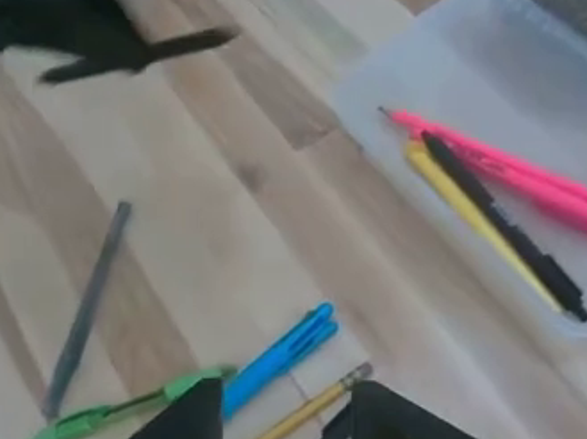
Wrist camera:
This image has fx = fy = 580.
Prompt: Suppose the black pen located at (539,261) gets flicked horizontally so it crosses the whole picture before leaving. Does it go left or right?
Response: Left.

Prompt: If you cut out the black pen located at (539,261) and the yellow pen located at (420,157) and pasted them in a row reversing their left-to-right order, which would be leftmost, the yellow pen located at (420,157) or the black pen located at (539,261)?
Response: The black pen.

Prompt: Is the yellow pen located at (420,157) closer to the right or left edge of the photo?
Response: Right.

